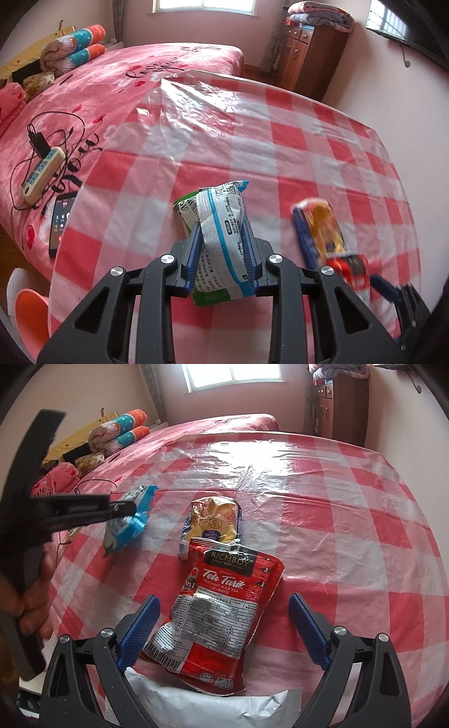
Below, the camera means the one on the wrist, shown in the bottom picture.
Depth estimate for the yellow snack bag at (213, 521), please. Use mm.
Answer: 164 millimeters or so.
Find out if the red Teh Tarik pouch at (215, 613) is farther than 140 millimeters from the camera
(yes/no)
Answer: No.
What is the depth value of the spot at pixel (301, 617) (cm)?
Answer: The depth is 9.2 centimeters.
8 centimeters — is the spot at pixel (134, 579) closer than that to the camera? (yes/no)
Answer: No.
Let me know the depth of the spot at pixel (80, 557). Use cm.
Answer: Somewhere near 20.0 centimeters.
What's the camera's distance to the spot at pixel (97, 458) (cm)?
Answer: Roughly 118.5 centimeters.
